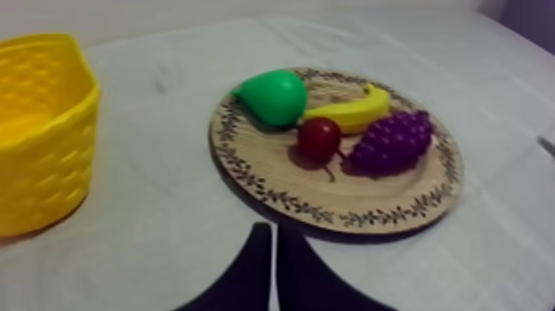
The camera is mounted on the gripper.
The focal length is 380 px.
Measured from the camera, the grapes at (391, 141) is 41.1 cm away.
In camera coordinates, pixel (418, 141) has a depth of 41.8 cm.
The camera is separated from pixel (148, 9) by 62.5 cm.
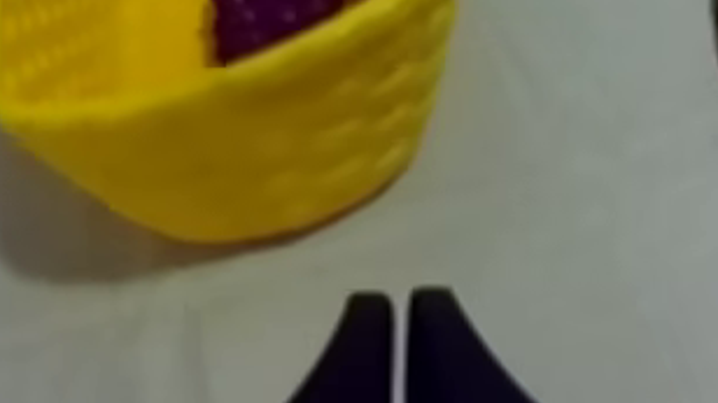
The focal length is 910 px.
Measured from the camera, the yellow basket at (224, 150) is 31.1 cm away.
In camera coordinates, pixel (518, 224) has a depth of 36.3 cm.
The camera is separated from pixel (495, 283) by 35.1 cm.
